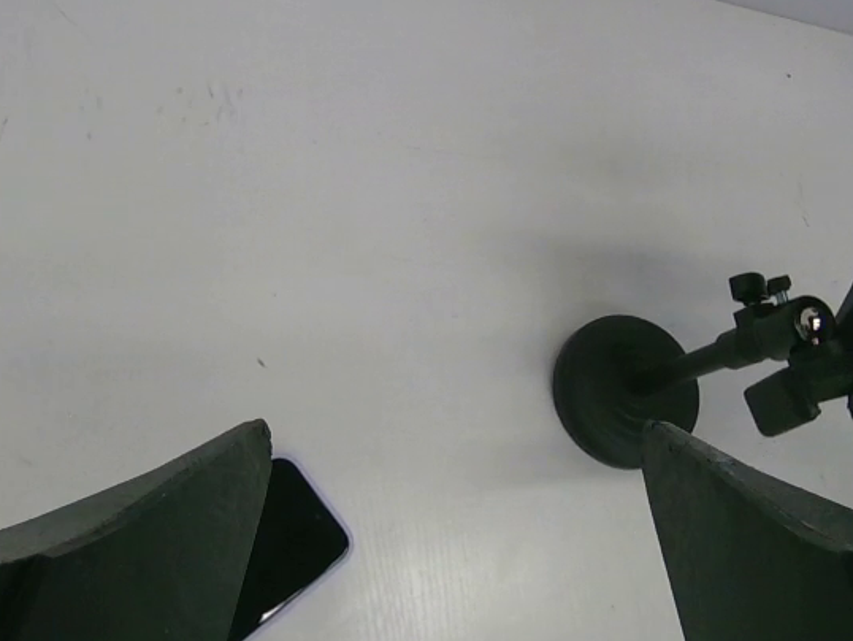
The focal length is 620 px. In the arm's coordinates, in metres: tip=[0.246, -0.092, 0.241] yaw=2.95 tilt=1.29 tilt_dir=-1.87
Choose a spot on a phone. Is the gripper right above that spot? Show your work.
Phone: pixel (302, 543)
Where the gripper would land: (327, 537)
Offset right in the image ≈ -0.014 m
Offset up in the image ≈ -0.004 m
Image right, in the arm's axes = (cos(yaw), sin(yaw)) = (cos(2.95), sin(2.95)) = (-0.982, 0.190)
Image up, in the arm's axes = (-sin(yaw), cos(yaw)) = (-0.190, -0.982)
Move = offset right * image right + offset up * image up = -0.014 * (-0.982, 0.190) + (-0.004) * (-0.190, -0.982) = (0.015, 0.001) m
New position = tip + move = (0.246, -0.092) + (0.015, 0.001) = (0.261, -0.091) m
Distance to move = sqrt(0.015^2 + 0.001^2) = 0.015 m
Lined up (within 0.02 m)? 0.015 < 0.02, so yes
